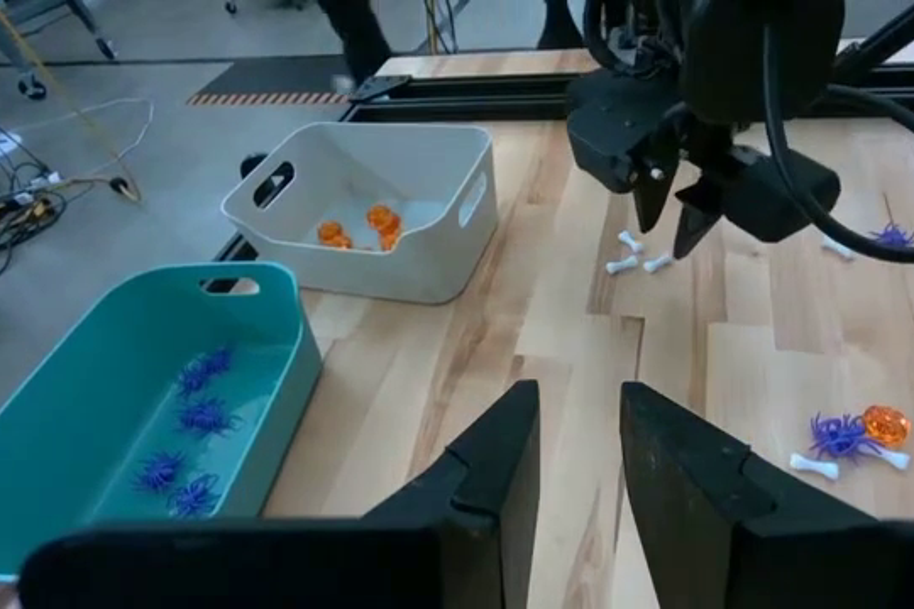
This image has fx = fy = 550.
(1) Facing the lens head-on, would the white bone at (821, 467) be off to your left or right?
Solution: left
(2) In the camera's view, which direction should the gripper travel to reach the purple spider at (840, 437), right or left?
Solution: right
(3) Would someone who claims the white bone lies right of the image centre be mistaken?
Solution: no
